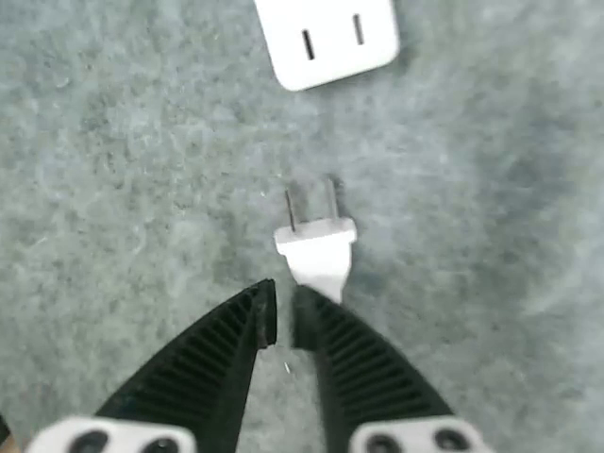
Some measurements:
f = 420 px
I'd like to know the distance between the outlet near (326, 39) and the surface at (23, 348). Don't use digits.
fourteen centimetres
Work out how far the outlet near (326, 39) is from the camera's viewpoint. Don't use digits.
ten centimetres
please estimate depth for the surface at (173, 155)
Don't use digits.
thirteen centimetres
What depth would a depth sensor at the camera report for the white plug near (316, 243)? Don't use digits.
thirteen centimetres
Looking at this photo, what's the depth of the surface at (23, 348)? Don't use digits.
fifteen centimetres
How far does the camera sit from the surface at (65, 297)? Don't use digits.
fourteen centimetres
Distance from camera to the surface at (323, 317): does it exceed 5 centimetres? (yes/no)
yes
Looking at this photo, what's the depth of the surface at (84, 243)? Don't use digits.
thirteen centimetres
